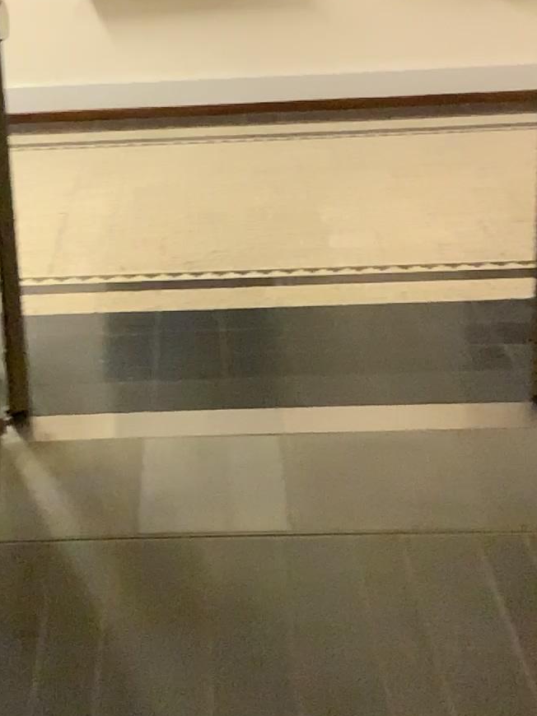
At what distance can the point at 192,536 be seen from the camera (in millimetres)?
2881

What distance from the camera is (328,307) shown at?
13.7 ft

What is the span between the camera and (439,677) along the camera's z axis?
241cm

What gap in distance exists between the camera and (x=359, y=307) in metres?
4.17

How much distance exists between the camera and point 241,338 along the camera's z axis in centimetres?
396

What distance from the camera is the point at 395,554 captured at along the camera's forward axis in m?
2.80

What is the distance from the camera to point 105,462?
3.18m

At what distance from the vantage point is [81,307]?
13.7ft

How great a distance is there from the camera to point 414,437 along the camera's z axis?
3.31 m
